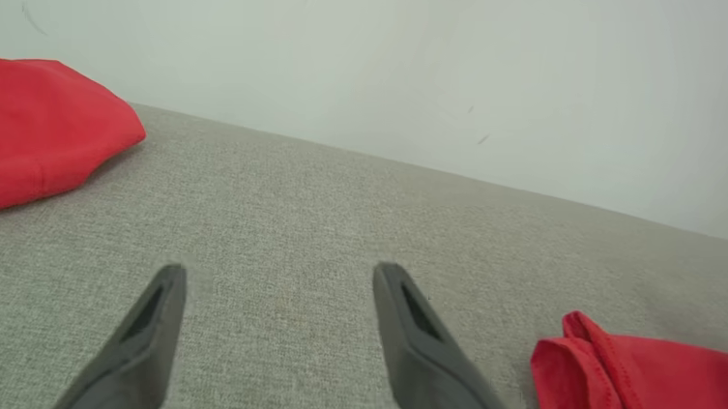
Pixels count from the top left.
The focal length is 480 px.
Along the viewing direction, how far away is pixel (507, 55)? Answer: Looks like 593 millimeters.
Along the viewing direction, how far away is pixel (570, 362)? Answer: Looks like 216 millimeters.
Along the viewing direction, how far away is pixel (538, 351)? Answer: Looks like 227 millimeters.
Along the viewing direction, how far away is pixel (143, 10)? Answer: Looks like 496 millimeters.
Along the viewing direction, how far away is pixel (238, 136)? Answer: Looks like 381 millimeters.
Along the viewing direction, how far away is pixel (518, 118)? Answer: Looks like 633 millimeters.
